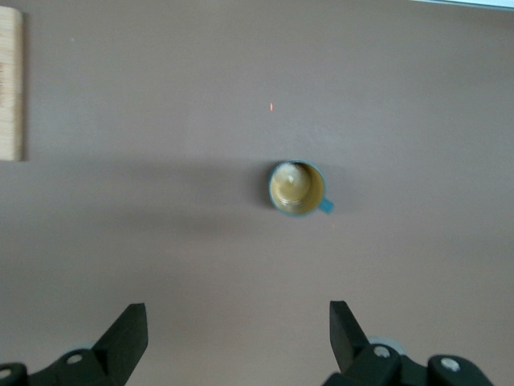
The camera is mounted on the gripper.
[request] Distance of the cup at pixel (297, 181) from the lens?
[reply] It's 53.9 cm away.
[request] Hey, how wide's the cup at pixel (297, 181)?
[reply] 9.5 cm or so.
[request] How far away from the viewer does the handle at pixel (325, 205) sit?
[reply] Looks like 53.7 cm.
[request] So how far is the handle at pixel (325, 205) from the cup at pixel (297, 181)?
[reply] Roughly 6.4 cm.
